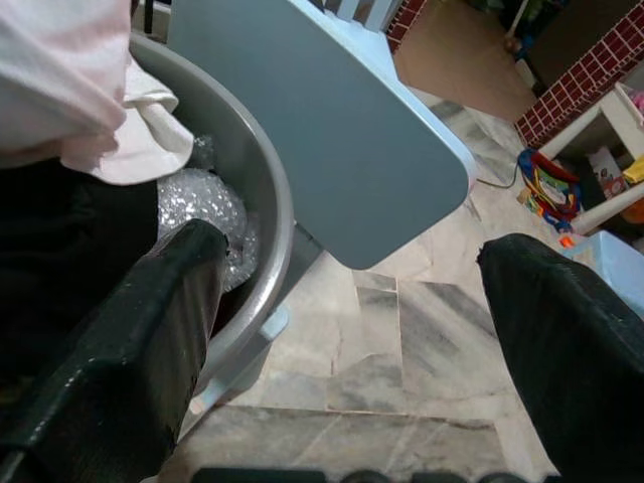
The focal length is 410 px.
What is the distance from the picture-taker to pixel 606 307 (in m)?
0.066

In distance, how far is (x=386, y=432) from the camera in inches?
35.83

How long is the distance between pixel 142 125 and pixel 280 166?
105 millimetres

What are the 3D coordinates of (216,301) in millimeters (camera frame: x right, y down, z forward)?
(-26, 15, 99)

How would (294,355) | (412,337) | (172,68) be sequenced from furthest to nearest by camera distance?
(412,337)
(294,355)
(172,68)

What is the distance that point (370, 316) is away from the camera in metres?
1.054

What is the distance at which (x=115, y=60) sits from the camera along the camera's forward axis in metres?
0.217

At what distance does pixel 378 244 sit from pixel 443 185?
9.7cm

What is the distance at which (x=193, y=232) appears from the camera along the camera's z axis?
0.295 ft

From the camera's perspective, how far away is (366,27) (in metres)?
1.245

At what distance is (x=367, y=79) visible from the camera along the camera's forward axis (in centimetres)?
35.7

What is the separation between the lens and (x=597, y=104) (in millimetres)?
1681

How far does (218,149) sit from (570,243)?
1.651 meters

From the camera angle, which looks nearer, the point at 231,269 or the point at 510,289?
the point at 510,289

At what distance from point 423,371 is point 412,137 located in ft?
2.672

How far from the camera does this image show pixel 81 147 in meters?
0.210

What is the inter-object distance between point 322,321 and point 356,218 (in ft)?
1.991

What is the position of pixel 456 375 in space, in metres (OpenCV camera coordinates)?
(0.353, 0.363, 1.061)

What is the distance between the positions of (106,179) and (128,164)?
0.022 meters

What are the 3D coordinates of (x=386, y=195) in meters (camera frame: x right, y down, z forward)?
(0.064, -0.042, 0.399)

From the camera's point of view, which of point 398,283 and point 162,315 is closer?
point 162,315

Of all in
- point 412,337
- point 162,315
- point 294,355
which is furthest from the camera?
point 412,337

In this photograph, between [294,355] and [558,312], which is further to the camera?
[294,355]
